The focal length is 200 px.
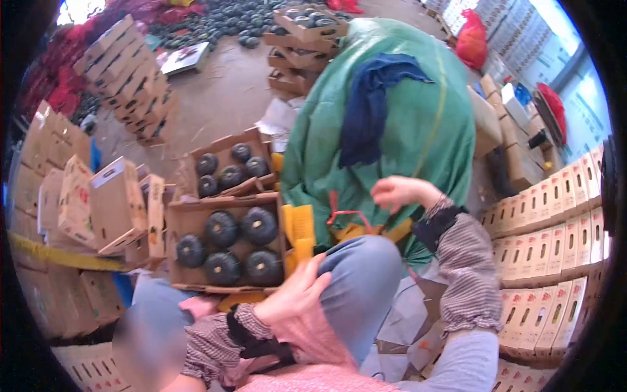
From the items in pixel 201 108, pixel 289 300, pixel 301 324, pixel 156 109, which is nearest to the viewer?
pixel 289 300

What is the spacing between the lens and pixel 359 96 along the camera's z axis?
1.698 feet

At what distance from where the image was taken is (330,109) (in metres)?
0.57

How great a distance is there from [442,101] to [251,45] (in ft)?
4.24

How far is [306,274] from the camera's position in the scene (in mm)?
307

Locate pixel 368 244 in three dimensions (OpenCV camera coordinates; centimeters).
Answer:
(11.3, 11.7, 37.9)

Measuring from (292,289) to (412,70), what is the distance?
0.63 metres

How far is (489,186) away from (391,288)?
1.09 m

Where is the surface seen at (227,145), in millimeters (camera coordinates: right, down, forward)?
(-330, -160, 724)

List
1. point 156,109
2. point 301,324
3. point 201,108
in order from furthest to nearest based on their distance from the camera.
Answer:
point 201,108 → point 156,109 → point 301,324

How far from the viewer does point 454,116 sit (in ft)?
1.47

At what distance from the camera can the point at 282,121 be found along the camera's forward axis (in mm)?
893

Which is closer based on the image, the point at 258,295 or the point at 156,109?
the point at 258,295

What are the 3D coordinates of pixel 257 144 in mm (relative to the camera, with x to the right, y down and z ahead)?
(-207, -157, 738)

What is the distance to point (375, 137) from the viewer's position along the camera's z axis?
0.58 m

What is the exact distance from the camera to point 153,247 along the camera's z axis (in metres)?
0.50

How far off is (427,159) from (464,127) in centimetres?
16.4

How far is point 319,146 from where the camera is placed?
0.62 metres

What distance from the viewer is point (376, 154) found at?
0.62 meters

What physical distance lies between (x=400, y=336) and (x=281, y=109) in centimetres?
118.0

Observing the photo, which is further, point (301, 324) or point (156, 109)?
point (156, 109)

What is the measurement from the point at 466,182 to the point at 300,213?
543mm
